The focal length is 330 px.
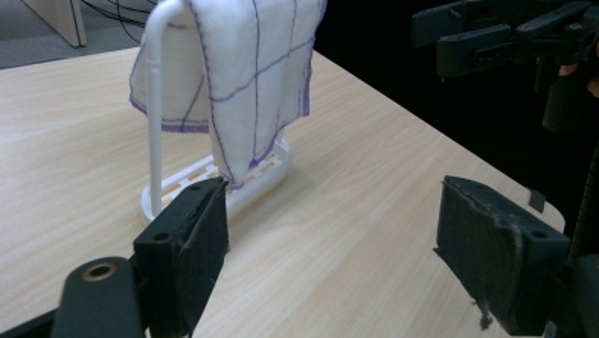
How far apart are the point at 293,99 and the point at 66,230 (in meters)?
0.214

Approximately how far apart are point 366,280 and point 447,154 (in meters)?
0.278

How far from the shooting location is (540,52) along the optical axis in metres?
0.188

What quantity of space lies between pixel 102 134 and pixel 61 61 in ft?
0.477

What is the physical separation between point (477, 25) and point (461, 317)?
0.255 metres

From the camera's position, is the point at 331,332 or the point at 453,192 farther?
the point at 331,332

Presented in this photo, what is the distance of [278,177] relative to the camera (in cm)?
33.9

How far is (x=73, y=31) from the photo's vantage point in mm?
1428

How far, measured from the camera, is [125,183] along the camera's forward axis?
0.311 m

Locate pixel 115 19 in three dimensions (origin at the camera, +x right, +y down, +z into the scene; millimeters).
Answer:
(-949, -774, 1730)

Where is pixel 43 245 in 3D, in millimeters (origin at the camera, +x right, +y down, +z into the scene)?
(-194, 58, 253)

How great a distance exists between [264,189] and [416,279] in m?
0.174

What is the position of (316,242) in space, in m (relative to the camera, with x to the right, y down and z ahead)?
(0.017, 0.072, 0.319)

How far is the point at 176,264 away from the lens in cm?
6.6

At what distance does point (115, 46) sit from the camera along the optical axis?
1557 millimetres

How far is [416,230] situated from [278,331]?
7.62 inches

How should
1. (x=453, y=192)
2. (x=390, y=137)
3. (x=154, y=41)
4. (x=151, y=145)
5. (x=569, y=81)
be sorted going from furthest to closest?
(x=390, y=137)
(x=569, y=81)
(x=151, y=145)
(x=154, y=41)
(x=453, y=192)

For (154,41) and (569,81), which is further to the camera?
(569,81)

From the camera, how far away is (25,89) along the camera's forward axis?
0.361 meters

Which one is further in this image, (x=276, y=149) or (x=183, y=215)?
(x=276, y=149)

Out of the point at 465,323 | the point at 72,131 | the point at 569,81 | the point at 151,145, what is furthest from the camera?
the point at 72,131

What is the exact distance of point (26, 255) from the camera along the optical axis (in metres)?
0.245

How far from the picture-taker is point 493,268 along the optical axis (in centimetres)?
7.3
